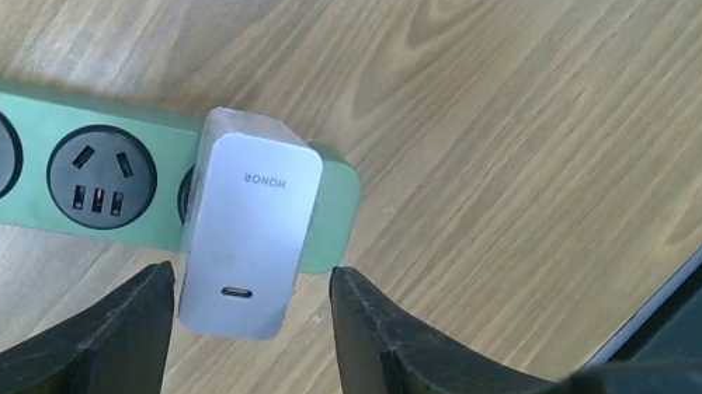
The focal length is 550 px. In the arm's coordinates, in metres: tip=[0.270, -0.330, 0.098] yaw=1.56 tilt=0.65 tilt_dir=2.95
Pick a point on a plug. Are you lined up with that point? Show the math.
Plug: at (256, 184)
Going straight down, the gripper lands at: (251, 273)
Error right in the picture: about 0.002 m
Error up in the picture: about 0.026 m
Picture right, in the arm's axes = (cos(yaw), sin(yaw)) = (cos(1.56), sin(1.56)) = (0.011, 1.000)
Picture up, in the arm's axes = (-sin(yaw), cos(yaw)) = (-1.000, 0.011)
Move = error right * picture right + error up * picture up = 0.002 * (0.011, 1.000) + 0.026 * (-1.000, 0.011) = (-0.026, 0.002) m
Target = tip + move = (0.270, -0.330) + (-0.026, 0.002) = (0.244, -0.328) m
Length of the move = sqrt((-0.026)^2 + 0.002^2) = 0.026 m
Lined up (within 0.02 m)? 0.026 >= 0.02, so no
